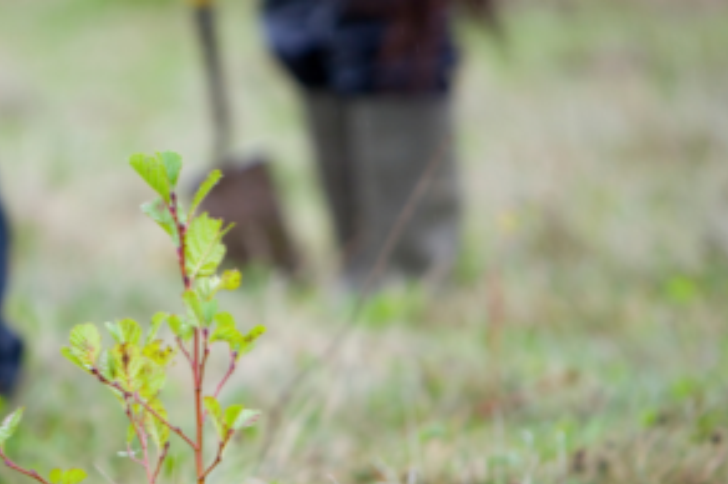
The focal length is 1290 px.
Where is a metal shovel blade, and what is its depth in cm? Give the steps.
Position in the image: (253, 215)
Endpoints: (228, 163), (287, 273)
Size in the image = sqrt((287 - 228)^2 + (273 - 163)^2) = 125 px
Actual size ≈ 26.7 cm
Depth = focal length * actual size / size in the image = 1290 * 26.7 / 125 = 275.5 cm
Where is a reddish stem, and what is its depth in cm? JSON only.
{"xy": [145, 465], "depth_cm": 112.6}
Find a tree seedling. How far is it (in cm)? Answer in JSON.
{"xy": [145, 382], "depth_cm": 108.5}
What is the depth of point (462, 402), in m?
1.85
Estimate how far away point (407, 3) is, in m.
2.35
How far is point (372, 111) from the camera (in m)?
2.47
